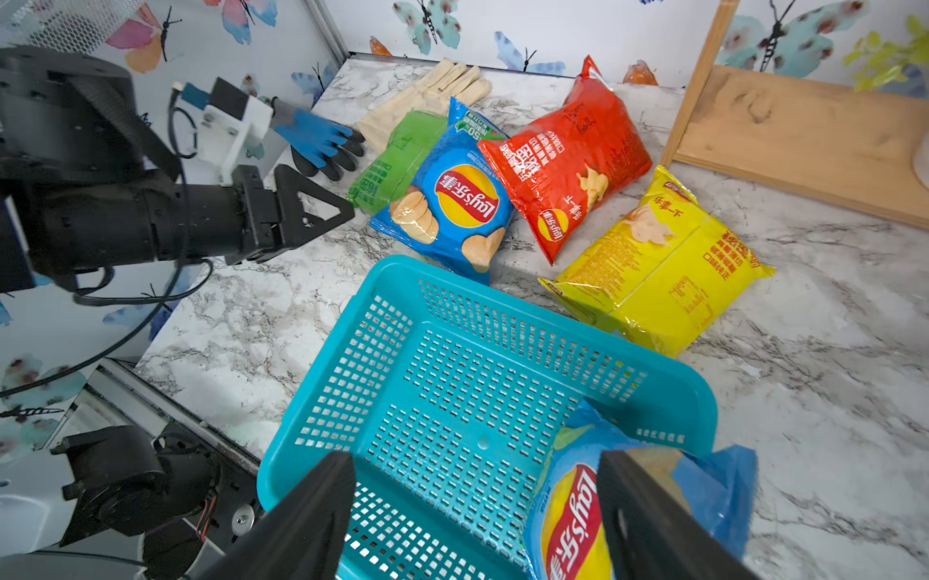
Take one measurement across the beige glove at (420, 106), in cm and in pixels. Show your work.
Actual size ≈ 25.1 cm
Opposite edges: (366, 144), (478, 68)
Size in pixels = √((478 - 366)² + (144 - 68)²) = 135 px
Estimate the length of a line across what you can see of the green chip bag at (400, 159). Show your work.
Actual size ≈ 17.8 cm
Opposite edges: (362, 210), (435, 115)
Size in pixels = √((435 - 362)² + (210 - 115)²) = 120 px
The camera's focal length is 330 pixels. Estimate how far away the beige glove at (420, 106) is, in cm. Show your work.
Distance from the camera = focal length · actual size / size in pixels = 330 · 25.1 / 135 = 61.4 cm
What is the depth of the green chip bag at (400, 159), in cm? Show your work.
Distance from the camera = focal length · actual size / size in pixels = 330 · 17.8 / 120 = 49.0 cm
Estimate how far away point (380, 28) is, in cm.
68.5
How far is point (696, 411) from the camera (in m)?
0.26
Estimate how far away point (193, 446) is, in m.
0.42
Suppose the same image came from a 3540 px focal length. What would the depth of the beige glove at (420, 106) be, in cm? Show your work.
Distance from the camera = focal length · actual size / size in pixels = 3540 · 25.1 / 135 = 658.2 cm
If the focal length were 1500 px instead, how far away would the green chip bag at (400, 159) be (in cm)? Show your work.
Distance from the camera = focal length · actual size / size in pixels = 1500 · 17.8 / 120 = 222.5 cm
